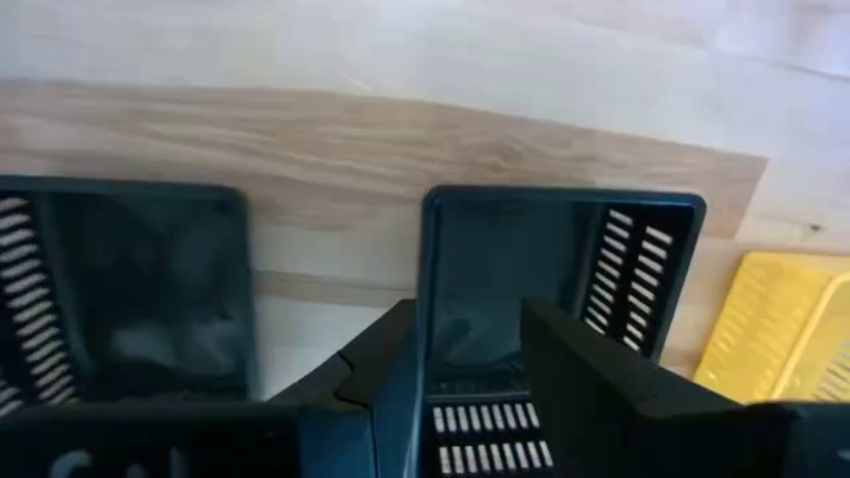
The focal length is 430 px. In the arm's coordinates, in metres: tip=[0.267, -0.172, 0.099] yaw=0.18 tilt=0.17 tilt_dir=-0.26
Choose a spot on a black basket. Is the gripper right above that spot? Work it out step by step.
Black basket: at (108, 311)
Going straight down, the gripper lands at: (415, 191)
Error right in the picture ≈ -0.153 m
Error up in the picture ≈ -0.052 m
Picture right, in the arm's axes = (cos(yaw), sin(yaw)) = (cos(0.18), sin(0.18)) = (0.984, 0.179)
Picture up, in the arm's axes = (-sin(yaw), cos(yaw)) = (-0.179, 0.984)
Move = error right × picture right + error up × picture up = -0.153 × (0.984, 0.179) + (-0.052) × (-0.179, 0.984) = (-0.141, -0.079) m
New position = tip + move = (0.267, -0.172) + (-0.141, -0.079) = (0.126, -0.251) m
Distance to move = √((-0.141)² + (-0.079)²) = 0.162 m
Lined up (within 0.02 m)? 0.162 ≥ 0.02, so no
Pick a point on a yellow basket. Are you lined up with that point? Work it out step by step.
Yellow basket: at (777, 351)
Going straight down, the gripper lands at: (415, 191)
Error right in the picture ≈ 0.179 m
Error up in the picture ≈ -0.079 m
Picture right, in the arm's axes = (cos(yaw), sin(yaw)) = (cos(0.18), sin(0.18)) = (0.984, 0.179)
Picture up, in the arm's axes = (-sin(yaw), cos(yaw)) = (-0.179, 0.984)
Move = error right × picture right + error up × picture up = 0.179 × (0.984, 0.179) + (-0.079) × (-0.179, 0.984) = (0.190, -0.046) m
New position = tip + move = (0.267, -0.172) + (0.190, -0.046) = (0.457, -0.218) m
Distance to move = √(0.190² + (-0.046)²) = 0.195 m
Lined up (within 0.02 m)? 0.195 ≥ 0.02, so no
